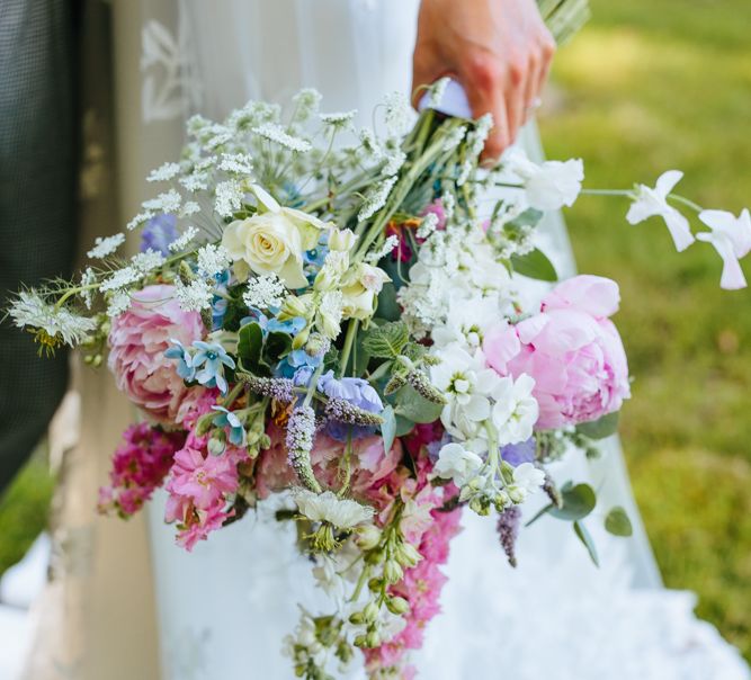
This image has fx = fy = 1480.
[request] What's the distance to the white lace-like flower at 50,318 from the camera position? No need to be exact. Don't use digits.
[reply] Ninety centimetres
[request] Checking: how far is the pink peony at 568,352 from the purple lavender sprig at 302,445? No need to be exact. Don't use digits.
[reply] Eighteen centimetres
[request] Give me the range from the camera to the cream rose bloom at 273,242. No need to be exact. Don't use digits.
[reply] Eighty-eight centimetres
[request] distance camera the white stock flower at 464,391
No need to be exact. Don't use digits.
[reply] Ninety-one centimetres
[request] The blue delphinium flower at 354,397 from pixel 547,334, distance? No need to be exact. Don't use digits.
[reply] Fourteen centimetres
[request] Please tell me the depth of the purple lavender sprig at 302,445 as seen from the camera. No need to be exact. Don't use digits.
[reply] Eighty-five centimetres
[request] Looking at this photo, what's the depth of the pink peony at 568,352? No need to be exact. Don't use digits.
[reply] Ninety-two centimetres
